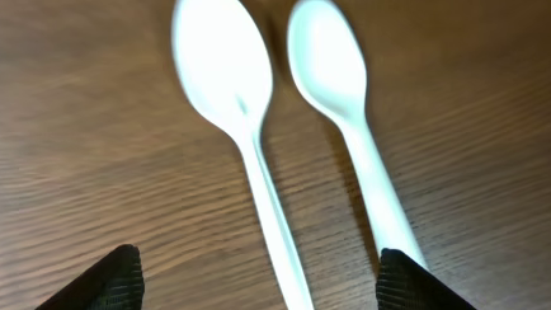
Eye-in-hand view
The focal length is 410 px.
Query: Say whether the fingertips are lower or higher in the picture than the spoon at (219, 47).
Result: In the picture, the fingertips appear lower than the spoon at (219, 47).
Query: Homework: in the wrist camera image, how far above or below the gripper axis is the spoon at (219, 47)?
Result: Should be 1.0 in up.
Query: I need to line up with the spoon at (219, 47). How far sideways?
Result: My estimate is 0.7 in left.
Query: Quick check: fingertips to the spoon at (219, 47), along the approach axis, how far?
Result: Close to 3.6 in.
